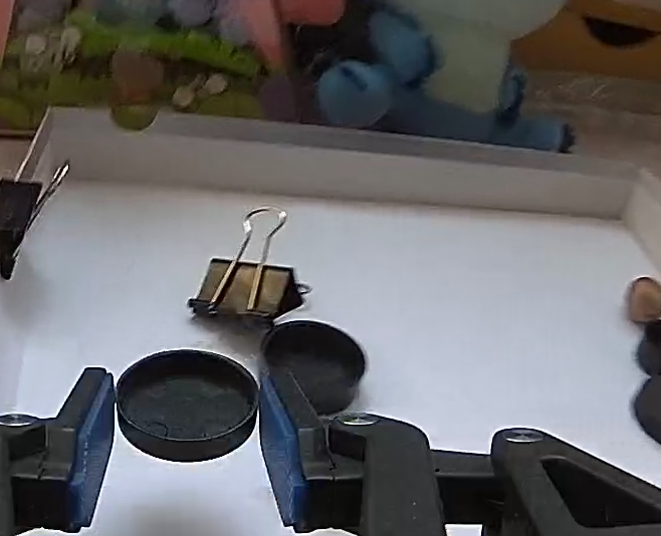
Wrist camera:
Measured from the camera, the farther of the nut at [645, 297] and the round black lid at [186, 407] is the nut.
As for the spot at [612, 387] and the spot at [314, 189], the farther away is the spot at [314, 189].
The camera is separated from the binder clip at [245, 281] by 25.2 centimetres.
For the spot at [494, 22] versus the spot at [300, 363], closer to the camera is the spot at [300, 363].
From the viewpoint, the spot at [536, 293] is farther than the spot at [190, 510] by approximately 12.3 centimetres.
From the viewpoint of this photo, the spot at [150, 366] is 16.7 centimetres away.
